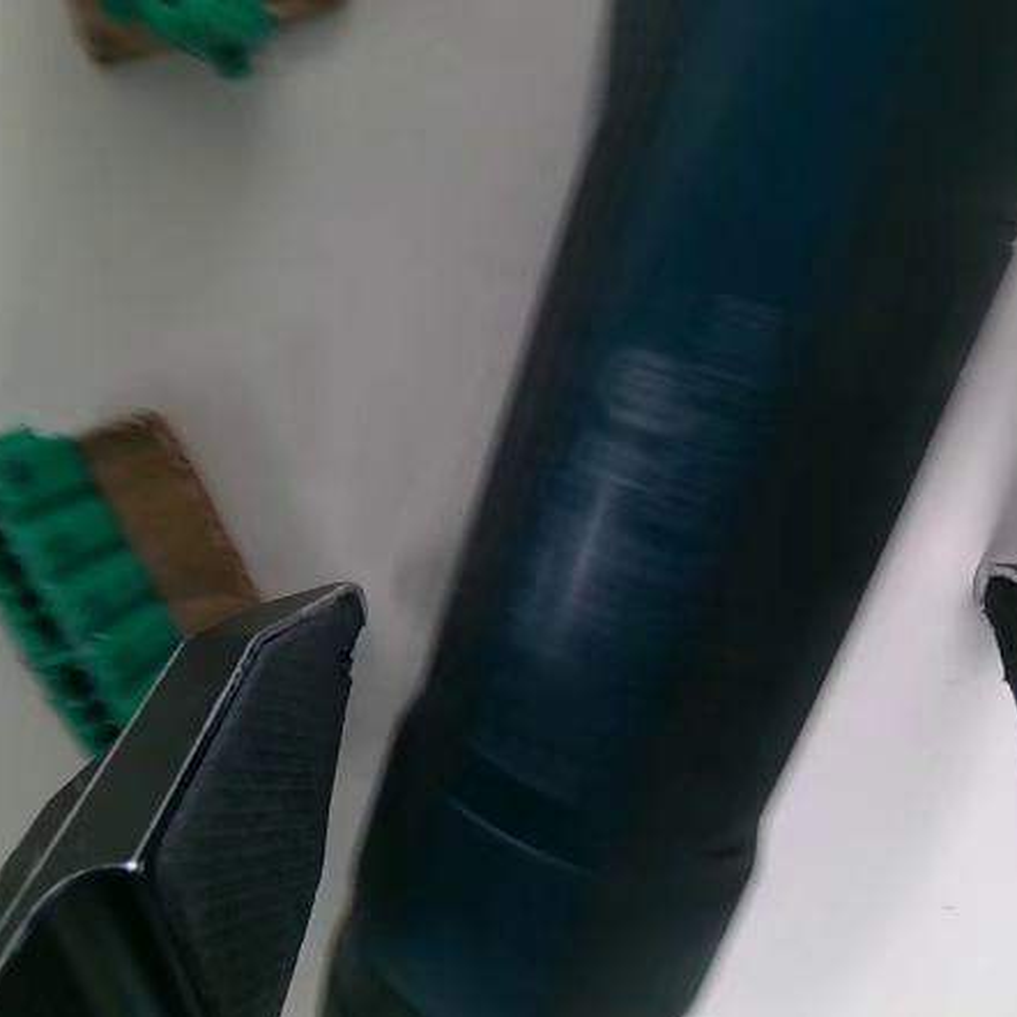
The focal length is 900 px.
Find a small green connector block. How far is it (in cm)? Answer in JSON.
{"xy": [40, 534], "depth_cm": 9.7}
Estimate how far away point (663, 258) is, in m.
0.068
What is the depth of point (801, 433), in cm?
7.1
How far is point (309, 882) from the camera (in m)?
0.082
